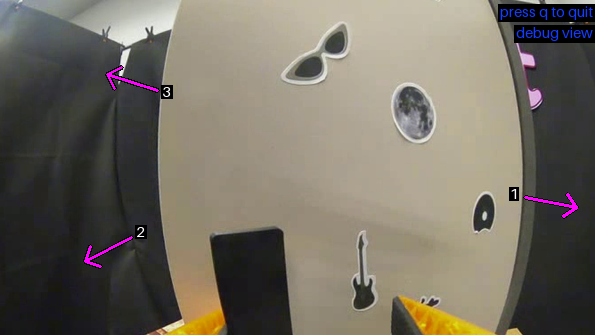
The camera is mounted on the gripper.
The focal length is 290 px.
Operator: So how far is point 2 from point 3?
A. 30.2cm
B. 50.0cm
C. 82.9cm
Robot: C
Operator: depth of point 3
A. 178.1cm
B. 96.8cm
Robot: B
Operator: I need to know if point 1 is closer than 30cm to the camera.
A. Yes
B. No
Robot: B
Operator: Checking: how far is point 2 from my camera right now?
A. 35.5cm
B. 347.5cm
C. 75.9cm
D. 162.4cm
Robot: C
